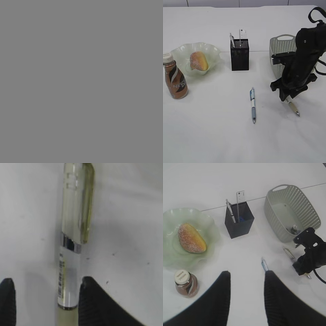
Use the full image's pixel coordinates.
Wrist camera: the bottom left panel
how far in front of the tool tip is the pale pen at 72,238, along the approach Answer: Around 1.5 cm forward.
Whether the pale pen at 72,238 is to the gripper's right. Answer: yes
